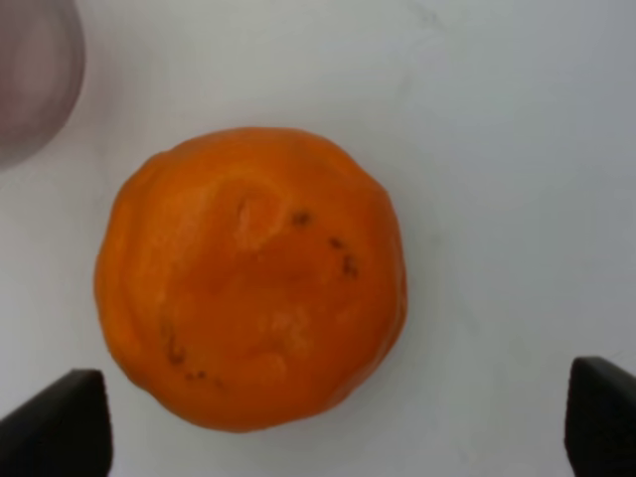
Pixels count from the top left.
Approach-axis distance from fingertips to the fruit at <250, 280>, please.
1.5 centimeters.
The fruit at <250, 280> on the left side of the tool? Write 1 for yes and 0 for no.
1
